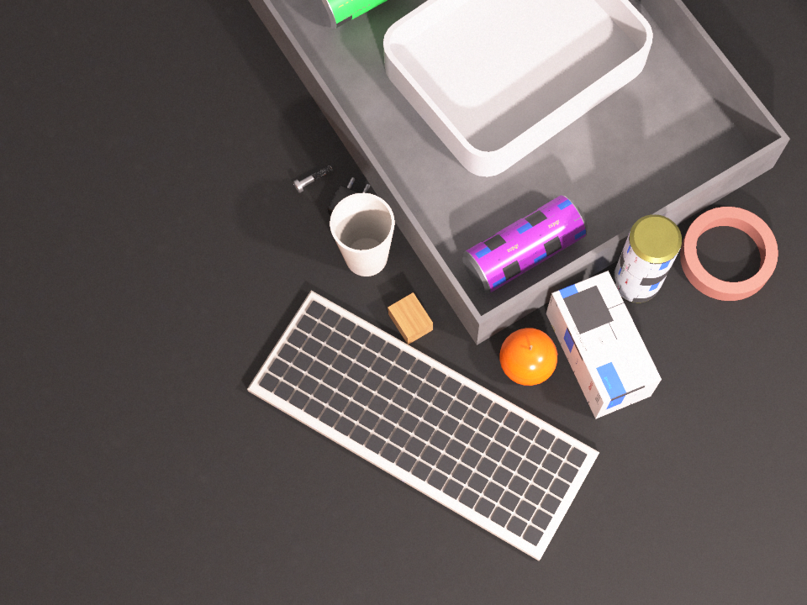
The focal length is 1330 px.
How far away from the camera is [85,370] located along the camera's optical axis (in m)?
1.447

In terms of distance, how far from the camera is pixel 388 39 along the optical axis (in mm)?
1509

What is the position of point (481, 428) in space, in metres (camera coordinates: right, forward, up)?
(0.082, 1.402, -0.133)

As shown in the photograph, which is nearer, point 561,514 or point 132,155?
point 561,514

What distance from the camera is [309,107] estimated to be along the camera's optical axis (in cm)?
154.4

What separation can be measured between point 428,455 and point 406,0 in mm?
555

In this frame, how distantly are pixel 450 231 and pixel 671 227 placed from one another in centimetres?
26.1

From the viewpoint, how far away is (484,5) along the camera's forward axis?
1577mm

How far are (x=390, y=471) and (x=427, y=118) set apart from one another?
41.0 cm

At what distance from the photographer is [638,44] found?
154.8 cm

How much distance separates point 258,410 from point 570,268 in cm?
36.7

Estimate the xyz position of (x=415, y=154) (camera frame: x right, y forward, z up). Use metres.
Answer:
(0.014, 1.520, 0.170)

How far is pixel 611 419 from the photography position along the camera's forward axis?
142.0 centimetres

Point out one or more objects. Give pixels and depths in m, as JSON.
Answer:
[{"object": "box", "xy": [602, 344], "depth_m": 1.372}]

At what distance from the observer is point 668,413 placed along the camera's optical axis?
4.661 feet

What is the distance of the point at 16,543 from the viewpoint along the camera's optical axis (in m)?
1.388

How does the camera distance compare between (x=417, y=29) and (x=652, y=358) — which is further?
(x=417, y=29)

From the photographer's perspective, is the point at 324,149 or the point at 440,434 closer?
the point at 440,434
